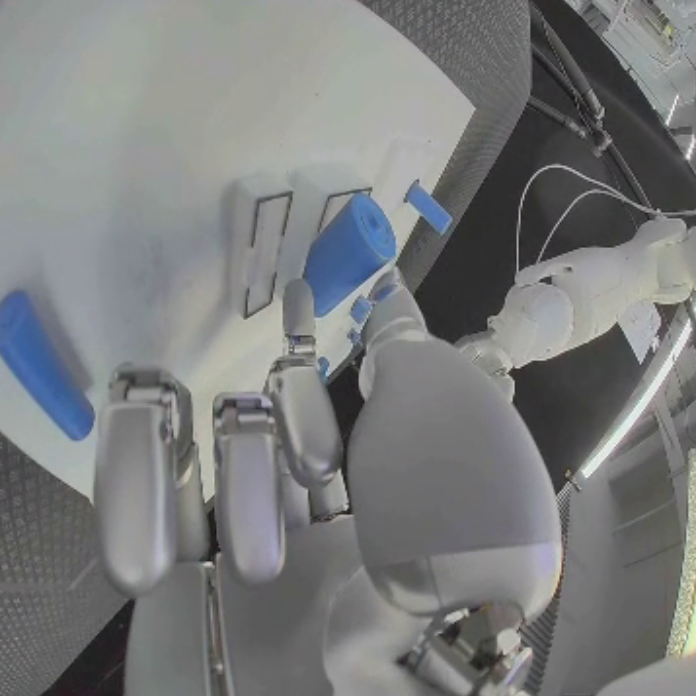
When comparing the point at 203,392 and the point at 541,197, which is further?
the point at 541,197

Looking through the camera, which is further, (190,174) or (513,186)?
(513,186)

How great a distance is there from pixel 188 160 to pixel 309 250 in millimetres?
69

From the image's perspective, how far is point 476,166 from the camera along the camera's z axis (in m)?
0.416

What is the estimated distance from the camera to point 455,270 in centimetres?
77.3

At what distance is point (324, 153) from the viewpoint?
0.376ft

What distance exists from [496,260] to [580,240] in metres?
0.252

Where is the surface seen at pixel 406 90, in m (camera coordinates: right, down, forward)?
(0.034, -0.124, 0.128)

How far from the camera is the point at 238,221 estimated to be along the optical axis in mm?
95

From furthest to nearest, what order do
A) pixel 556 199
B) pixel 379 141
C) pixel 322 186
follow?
1. pixel 556 199
2. pixel 379 141
3. pixel 322 186

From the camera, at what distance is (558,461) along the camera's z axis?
35.18 inches

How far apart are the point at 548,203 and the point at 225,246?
78.0cm

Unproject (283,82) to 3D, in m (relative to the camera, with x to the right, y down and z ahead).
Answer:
(-0.023, -0.076, 0.075)

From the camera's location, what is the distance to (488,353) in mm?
348

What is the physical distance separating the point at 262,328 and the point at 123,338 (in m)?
0.096

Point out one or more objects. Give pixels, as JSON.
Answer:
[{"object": "board", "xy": [127, 114]}, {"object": "blue cylinder", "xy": [348, 254]}]

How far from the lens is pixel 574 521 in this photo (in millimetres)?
1428

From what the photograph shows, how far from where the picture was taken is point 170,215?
0.073 m
